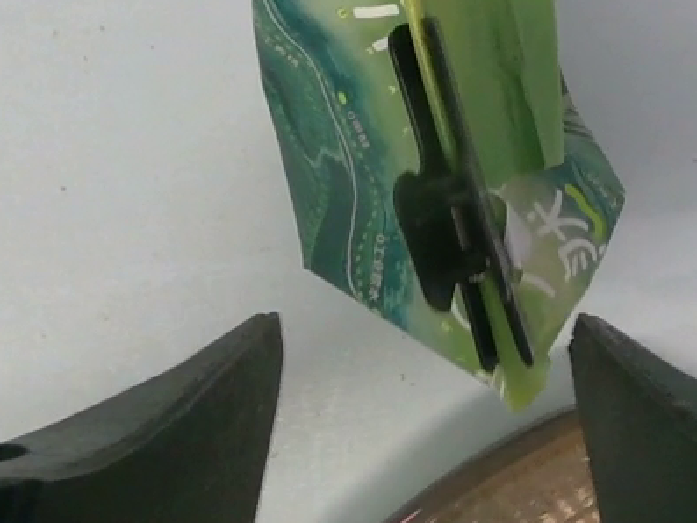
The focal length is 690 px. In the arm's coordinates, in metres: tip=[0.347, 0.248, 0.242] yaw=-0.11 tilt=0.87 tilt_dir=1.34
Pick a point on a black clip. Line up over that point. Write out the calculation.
Black clip: pixel (445, 204)
Going straight down, the gripper lands at: (390, 290)
Offset right in the picture ≈ 0.008 m
Offset up in the picture ≈ 0.028 m
Picture right, in the arm's axes = (cos(yaw), sin(yaw)) = (cos(-0.11), sin(-0.11)) = (0.994, -0.110)
Picture up, in the arm's axes = (-sin(yaw), cos(yaw)) = (0.110, 0.994)
Move = offset right × picture right + offset up × picture up = 0.008 × (0.994, -0.110) + 0.028 × (0.110, 0.994) = (0.011, 0.027) m
Target = tip + move = (0.347, 0.248) + (0.011, 0.027) = (0.358, 0.275) m
Distance to move = √(0.011² + 0.027²) = 0.029 m
Lined up before the move (within 0.02 m)? 0.029 ≥ 0.02, so no
